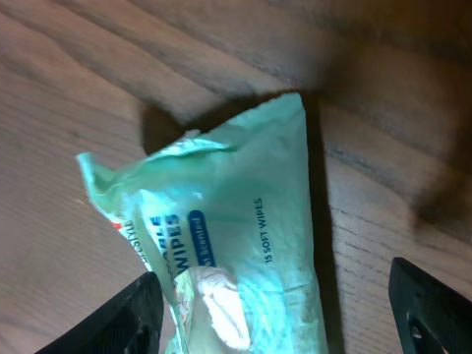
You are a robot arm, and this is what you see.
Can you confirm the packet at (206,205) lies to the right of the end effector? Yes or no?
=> no
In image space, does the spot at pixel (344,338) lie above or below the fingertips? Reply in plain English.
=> In the photo, the spot at pixel (344,338) is below the fingertips.
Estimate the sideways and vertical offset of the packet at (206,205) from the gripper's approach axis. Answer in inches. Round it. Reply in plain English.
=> Go 1 inch to the left and 1 inch up.
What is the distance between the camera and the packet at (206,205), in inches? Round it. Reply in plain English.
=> The packet at (206,205) sits about 4 inches away.
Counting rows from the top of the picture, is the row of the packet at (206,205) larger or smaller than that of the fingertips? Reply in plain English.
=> The row number is smaller for the packet at (206,205).
